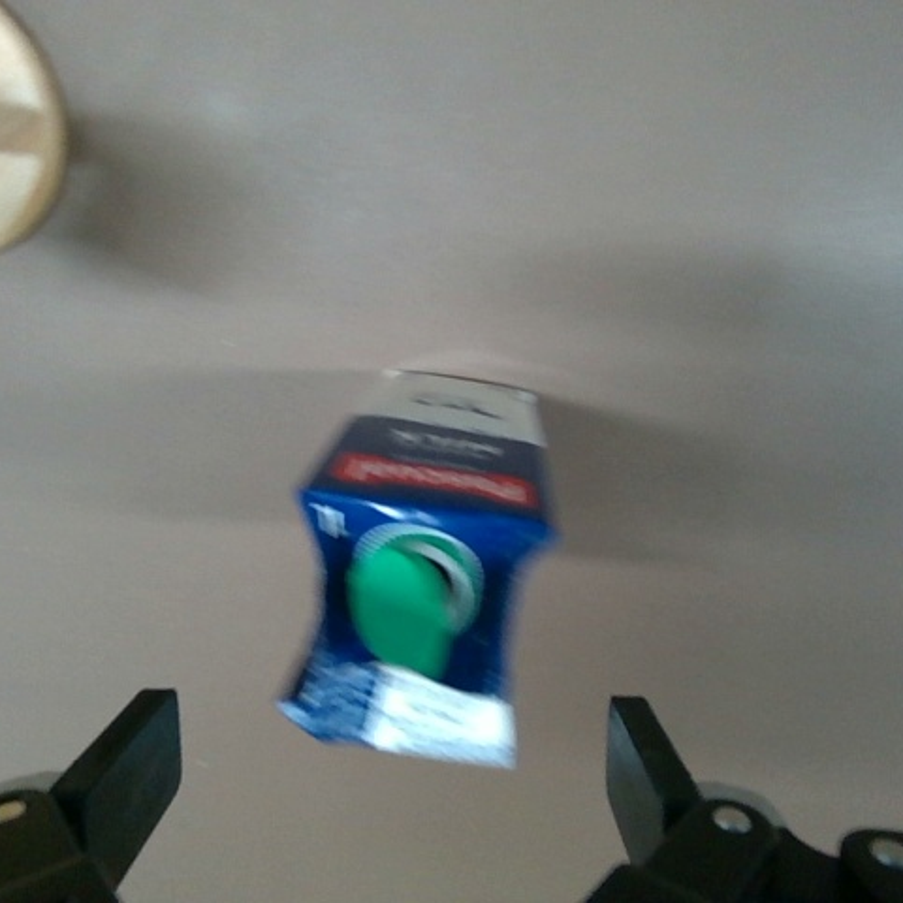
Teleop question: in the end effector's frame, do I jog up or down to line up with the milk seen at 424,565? up
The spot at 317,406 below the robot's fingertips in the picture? no
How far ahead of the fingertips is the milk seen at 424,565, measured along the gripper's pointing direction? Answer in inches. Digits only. 1.1
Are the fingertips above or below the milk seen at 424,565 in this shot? below
